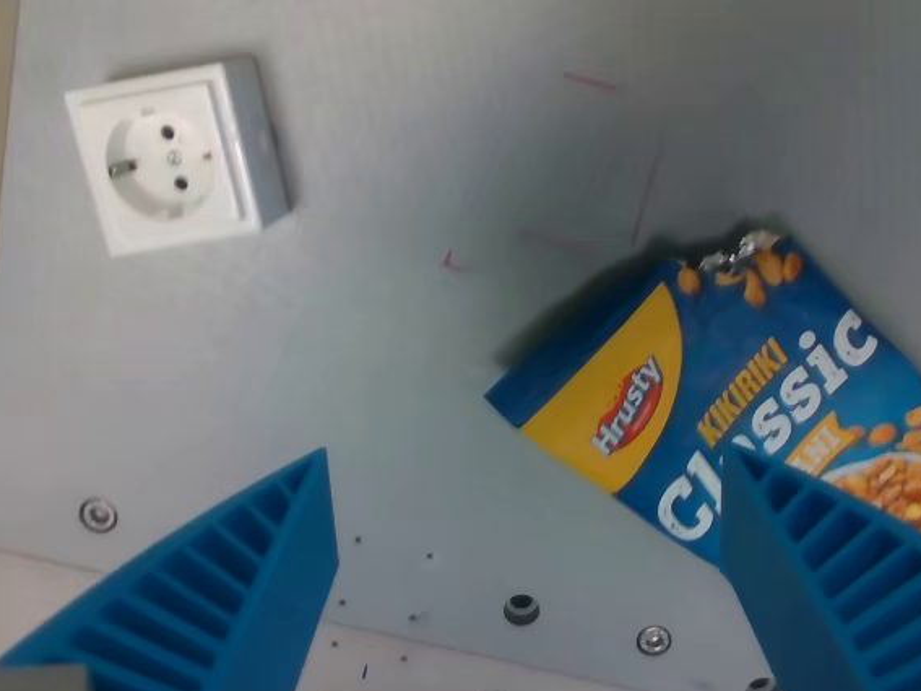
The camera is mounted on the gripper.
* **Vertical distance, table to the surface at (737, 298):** 3.3cm
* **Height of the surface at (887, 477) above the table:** 3.4cm
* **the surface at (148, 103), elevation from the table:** 4.2cm
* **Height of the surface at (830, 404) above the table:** 3.8cm
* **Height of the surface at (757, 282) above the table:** 3.5cm
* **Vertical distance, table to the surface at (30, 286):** 0.0cm
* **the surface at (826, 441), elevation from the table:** 3.7cm
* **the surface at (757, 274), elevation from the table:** 3.4cm
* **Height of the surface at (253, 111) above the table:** 1.6cm
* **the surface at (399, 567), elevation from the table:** 0.0cm
